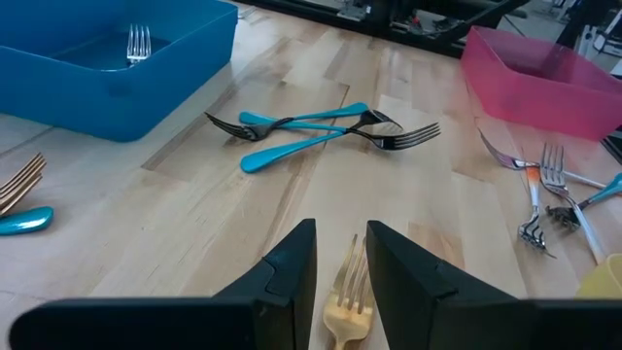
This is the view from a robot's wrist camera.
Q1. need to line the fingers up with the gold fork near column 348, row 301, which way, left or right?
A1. Looks like right.

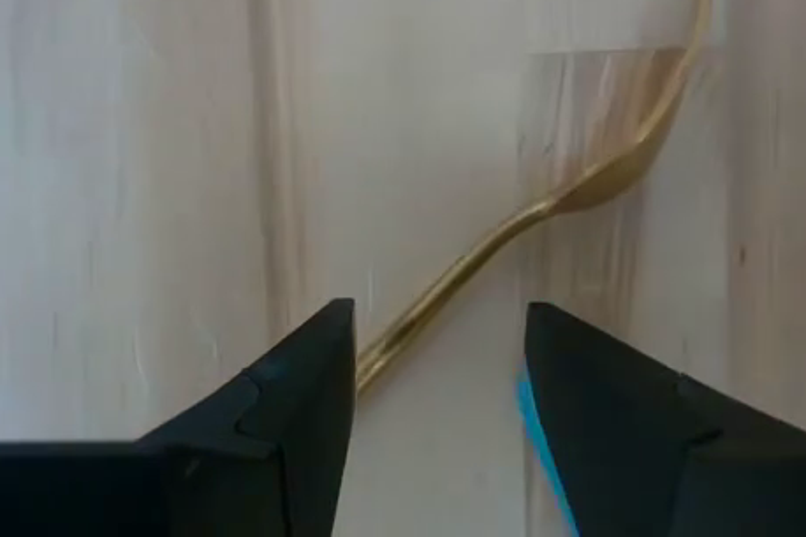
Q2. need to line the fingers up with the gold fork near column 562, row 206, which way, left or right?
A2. Looks like right.

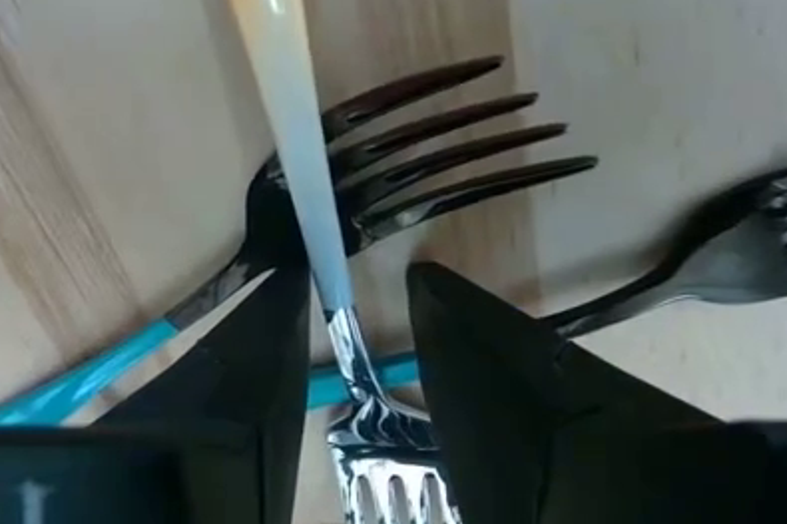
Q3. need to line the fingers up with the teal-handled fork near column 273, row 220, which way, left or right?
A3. Looks like left.

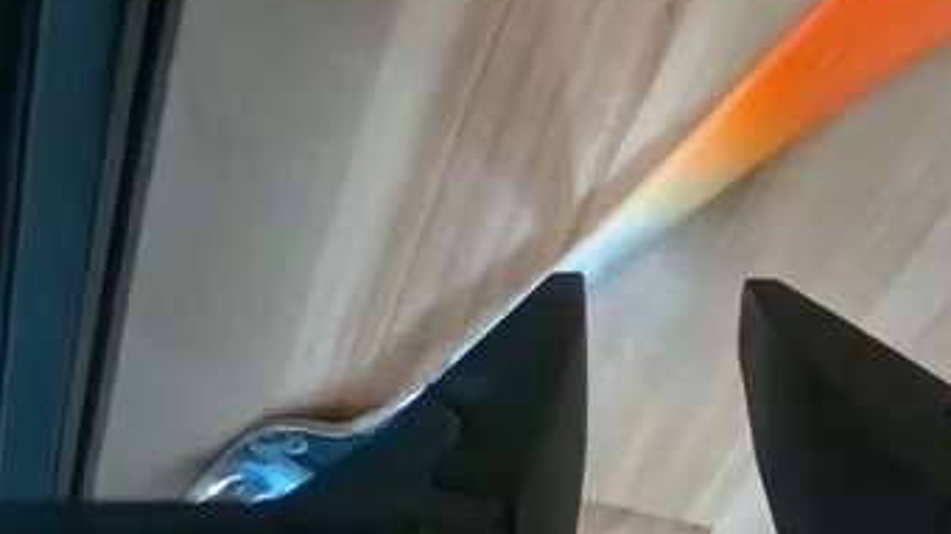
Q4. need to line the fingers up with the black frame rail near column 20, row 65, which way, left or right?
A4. Looks like left.

